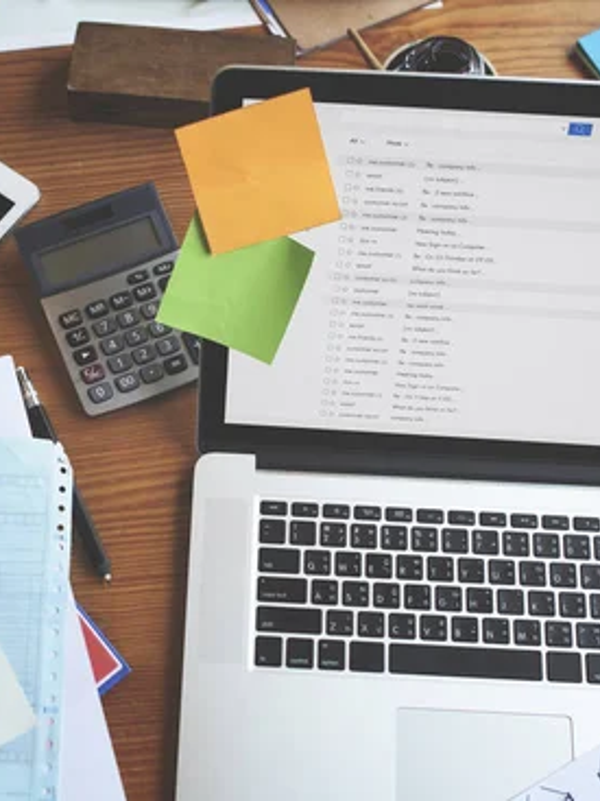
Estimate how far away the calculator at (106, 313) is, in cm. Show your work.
Edge pixels: (84, 203), (159, 396)
True size parallel to the image plane ≈ 15.1 cm
Apparent size = sqrt((159 - 84)^2 + (396 - 203)^2) = 207 px
Focal length ≈ 1150 px
Depth = focal length * true size / apparent size = 1150 * 15.1 / 207 = 83.9 cm
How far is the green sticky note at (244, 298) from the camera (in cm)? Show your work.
Edge pixels: (174, 262), (296, 307)
True size parallel to the image plane ≈ 8.1 cm
Apparent size = sqrt((296 - 174)^2 + (307 - 262)^2) = 130 px
Depth = focal length * true size / apparent size = 1150 * 8.1 / 130 = 71.7 cm
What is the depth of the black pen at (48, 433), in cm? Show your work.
Edge pixels: (16, 369), (109, 582)
True size parallel to the image plane ≈ 15.9 cm
Apparent size = sqrt((109 - 16)^2 + (582 - 369)^2) = 232 px
Depth = focal length * true size / apparent size = 1150 * 15.9 / 232 = 78.8 cm
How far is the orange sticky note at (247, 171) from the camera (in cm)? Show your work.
Edge pixels: (192, 192), (325, 151)
True size parallel to the image plane ≈ 8.5 cm
Apparent size = sqrt((325 - 192)^2 + (192 - 151)^2) = 139 px
Depth = focal length * true size / apparent size = 1150 * 8.5 / 139 = 70.3 cm
